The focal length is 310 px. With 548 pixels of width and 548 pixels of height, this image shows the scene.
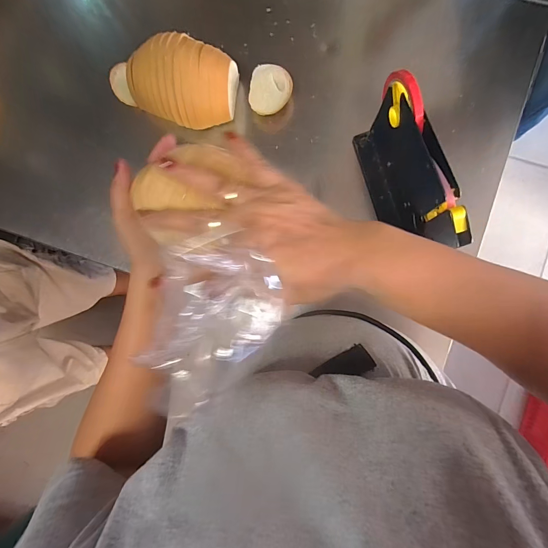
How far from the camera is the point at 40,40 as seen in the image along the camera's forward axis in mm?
878

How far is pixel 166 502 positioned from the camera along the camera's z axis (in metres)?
0.183

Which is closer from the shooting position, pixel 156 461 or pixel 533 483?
pixel 533 483

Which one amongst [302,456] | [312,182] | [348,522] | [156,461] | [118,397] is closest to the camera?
[348,522]

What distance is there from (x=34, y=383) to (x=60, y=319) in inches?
7.64

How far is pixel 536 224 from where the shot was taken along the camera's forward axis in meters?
1.114

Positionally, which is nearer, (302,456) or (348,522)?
(348,522)

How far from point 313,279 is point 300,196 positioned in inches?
2.62

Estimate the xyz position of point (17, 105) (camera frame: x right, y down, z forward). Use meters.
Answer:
(-0.717, -0.470, 0.869)

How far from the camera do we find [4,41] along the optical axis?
792mm

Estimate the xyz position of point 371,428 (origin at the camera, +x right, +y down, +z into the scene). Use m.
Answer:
(0.060, 0.095, 0.190)

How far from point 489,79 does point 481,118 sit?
56 millimetres

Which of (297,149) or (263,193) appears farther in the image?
(297,149)

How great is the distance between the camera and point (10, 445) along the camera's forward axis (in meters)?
1.295

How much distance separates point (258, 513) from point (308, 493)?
2.7cm

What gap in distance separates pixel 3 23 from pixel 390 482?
47.84 inches

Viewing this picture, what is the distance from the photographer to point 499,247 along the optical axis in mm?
1178

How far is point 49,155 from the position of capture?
1012mm

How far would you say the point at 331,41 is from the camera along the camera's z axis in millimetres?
509

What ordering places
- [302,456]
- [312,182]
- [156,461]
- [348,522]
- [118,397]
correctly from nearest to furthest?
[348,522] → [302,456] → [156,461] → [118,397] → [312,182]

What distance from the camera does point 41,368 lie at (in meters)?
0.683

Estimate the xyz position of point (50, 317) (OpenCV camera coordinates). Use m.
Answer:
(-0.570, 0.111, 0.791)

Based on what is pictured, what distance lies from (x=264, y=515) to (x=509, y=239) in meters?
1.361
